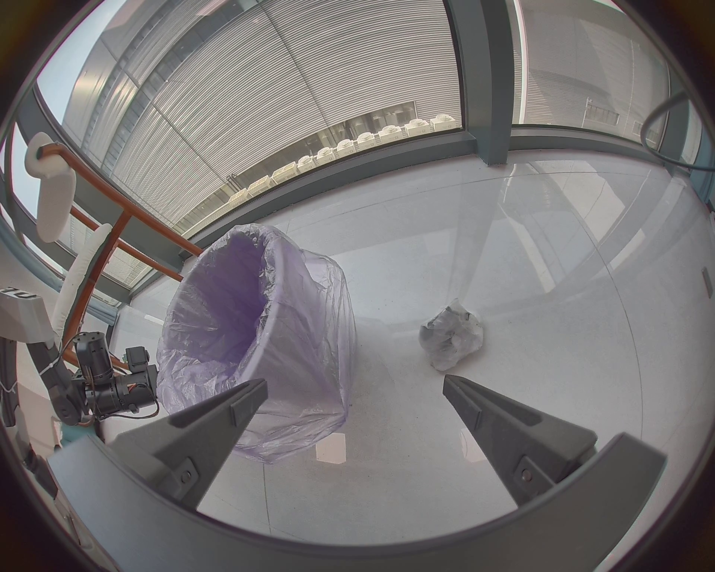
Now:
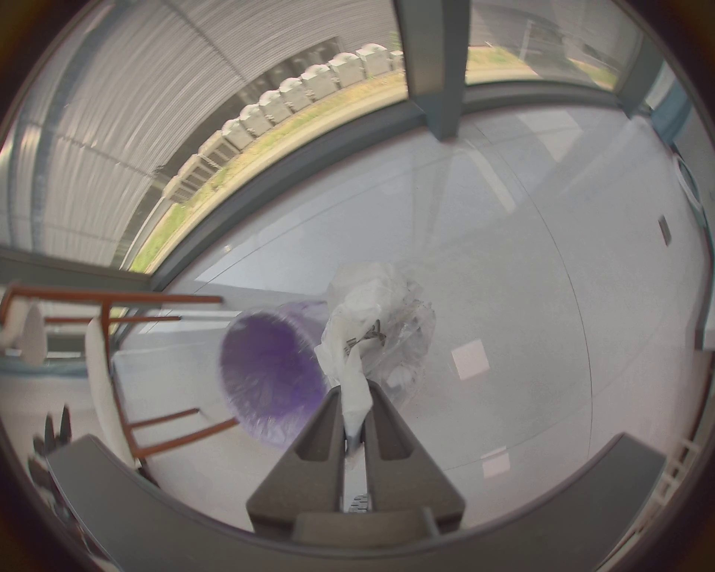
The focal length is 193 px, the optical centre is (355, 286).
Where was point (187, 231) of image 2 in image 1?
[233, 207]
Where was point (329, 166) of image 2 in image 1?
[378, 174]
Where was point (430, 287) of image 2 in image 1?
[462, 296]
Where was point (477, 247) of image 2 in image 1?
[522, 261]
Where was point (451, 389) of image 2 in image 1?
[466, 444]
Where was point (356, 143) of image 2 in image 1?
[407, 156]
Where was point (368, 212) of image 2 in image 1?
[406, 213]
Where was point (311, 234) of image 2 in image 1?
[342, 225]
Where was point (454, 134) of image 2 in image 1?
[502, 163]
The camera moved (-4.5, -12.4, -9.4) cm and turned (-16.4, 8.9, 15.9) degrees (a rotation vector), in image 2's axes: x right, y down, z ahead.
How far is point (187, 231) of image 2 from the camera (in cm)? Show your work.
Match in image 1: (233, 207)
Lens distortion: too large to triangulate
Estimated depth ≈ 60.9 cm
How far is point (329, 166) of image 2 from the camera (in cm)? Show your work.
Match in image 1: (378, 174)
Lens distortion: too large to triangulate
Estimated depth ≈ 51.4 cm
